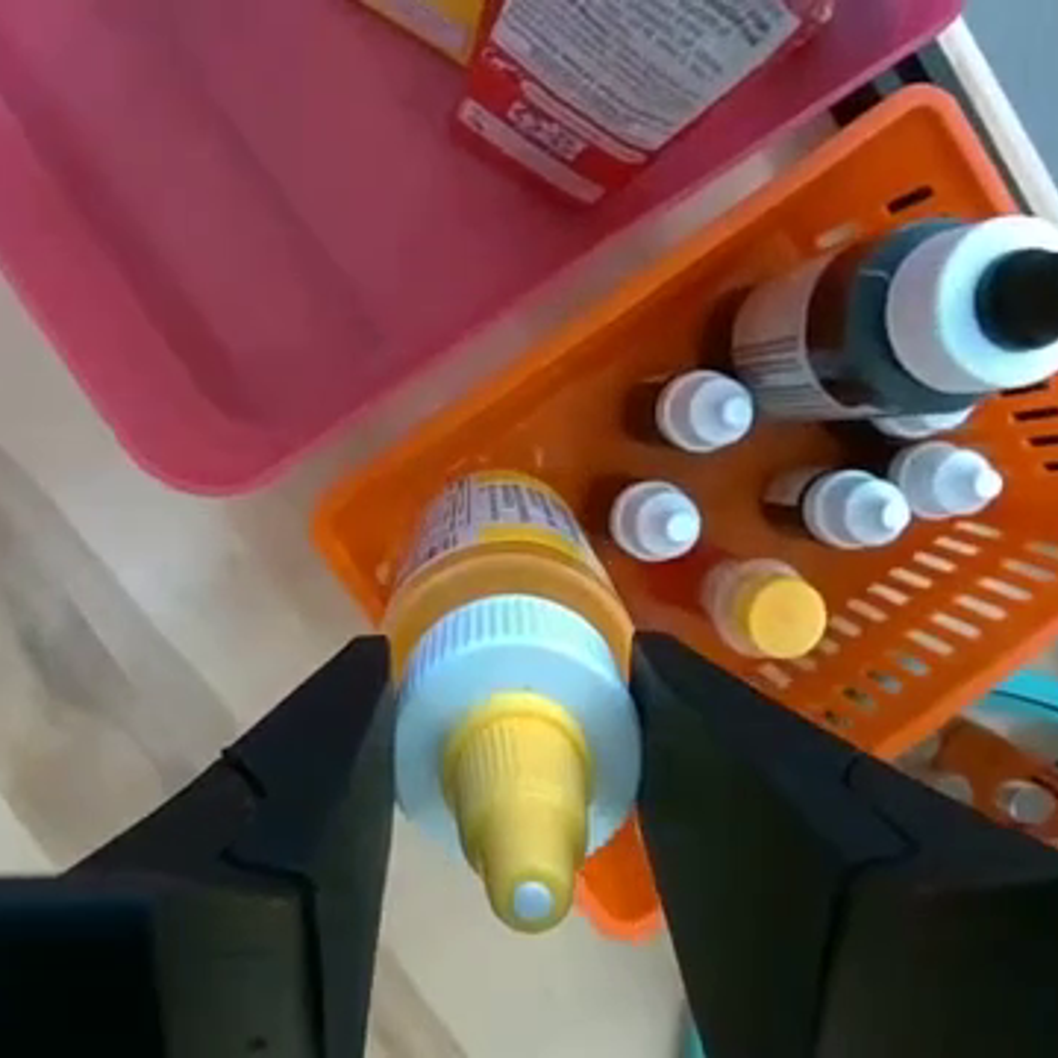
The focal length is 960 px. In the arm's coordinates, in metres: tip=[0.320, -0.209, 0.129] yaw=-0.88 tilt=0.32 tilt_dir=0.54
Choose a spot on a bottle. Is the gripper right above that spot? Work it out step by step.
Bottle: pixel (936, 318)
Going straight down, the gripper lands at: (531, 689)
Gap right in the image ≈ 0.070 m
Gap up in the image ≈ 0.050 m
Image right, in the arm's axes = (cos(yaw), sin(yaw)) = (cos(-0.88), sin(-0.88)) = (0.637, -0.771)
Image up, in the arm's axes = (-sin(yaw), cos(yaw)) = (0.771, 0.637)
Move = gap right · image right + gap up · image up = 0.070 · (0.637, -0.771) + 0.050 · (0.771, 0.637) = (0.083, -0.022) m
Goal = tip + move = (0.320, -0.209) + (0.083, -0.022) = (0.403, -0.231) m
Length of the move = √(0.083² + (-0.022)²) = 0.086 m
Lined up (within 0.02 m)? 0.086 ≥ 0.02, so no
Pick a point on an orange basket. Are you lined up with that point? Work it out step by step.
Orange basket: pixel (956, 601)
Going straight down, the gripper lands at: (531, 689)
Gap right in the image ≈ 0.114 m
Gap up in the image ≈ -0.003 m
Image right, in the arm's axes = (cos(yaw), sin(yaw)) = (cos(-0.88), sin(-0.88)) = (0.637, -0.771)
Image up, in the arm's axes = (-sin(yaw), cos(yaw)) = (0.771, 0.637)
Move = gap right · image right + gap up · image up = 0.114 · (0.637, -0.771) + (-0.003) · (0.771, 0.637) = (0.070, -0.090) m
Goal = tip + move = (0.320, -0.209) + (0.070, -0.090) = (0.390, -0.299) m
Length of the move = √(0.070² + (-0.090)²) = 0.114 m
Lined up (within 0.02 m)? 0.114 ≥ 0.02, so no
